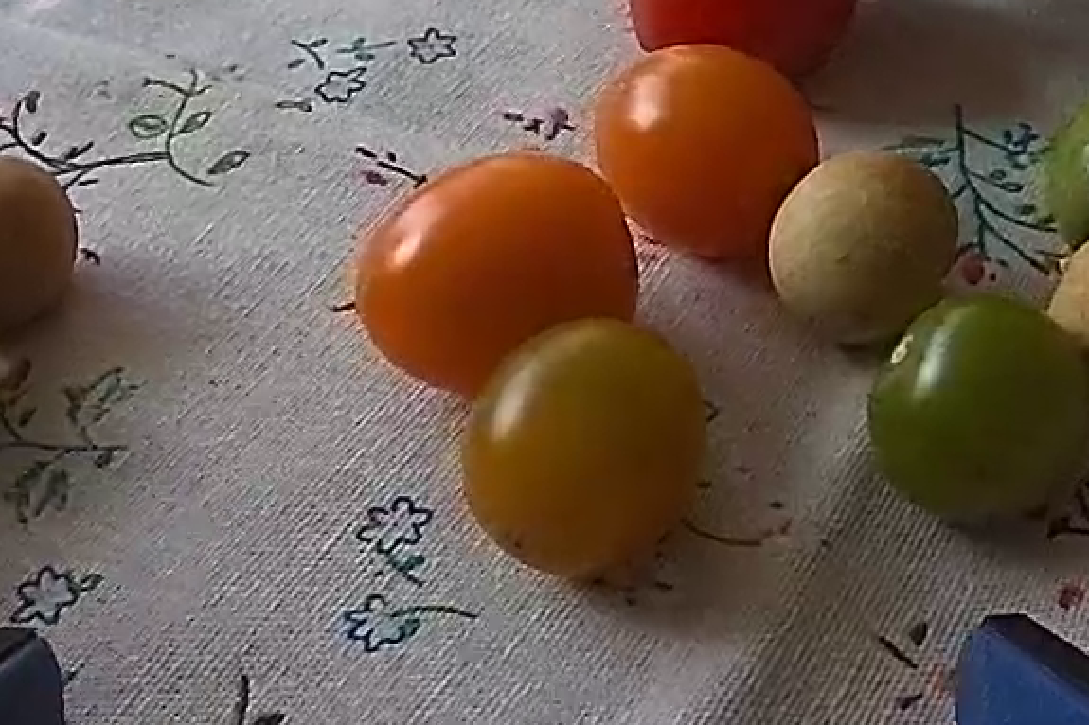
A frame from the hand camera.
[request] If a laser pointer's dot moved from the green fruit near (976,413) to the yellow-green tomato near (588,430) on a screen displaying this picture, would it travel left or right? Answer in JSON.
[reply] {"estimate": "left"}
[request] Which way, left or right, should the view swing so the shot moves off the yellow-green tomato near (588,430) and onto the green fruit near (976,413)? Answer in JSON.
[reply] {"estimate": "right"}
